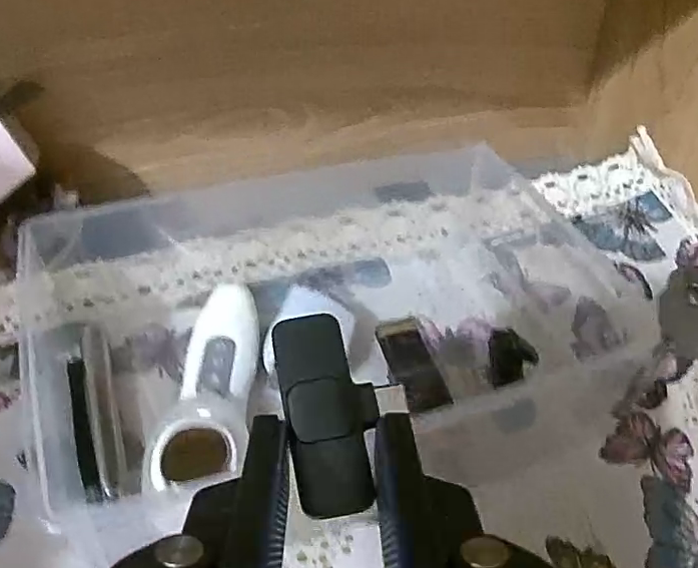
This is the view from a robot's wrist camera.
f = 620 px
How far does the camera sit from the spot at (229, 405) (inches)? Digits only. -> 9.8
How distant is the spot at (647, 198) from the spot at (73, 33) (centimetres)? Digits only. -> 40.8
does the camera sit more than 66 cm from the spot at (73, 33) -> no
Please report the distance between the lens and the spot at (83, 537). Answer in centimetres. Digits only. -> 16.9
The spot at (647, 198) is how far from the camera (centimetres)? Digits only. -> 42.8
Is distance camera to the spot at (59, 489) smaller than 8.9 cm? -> no
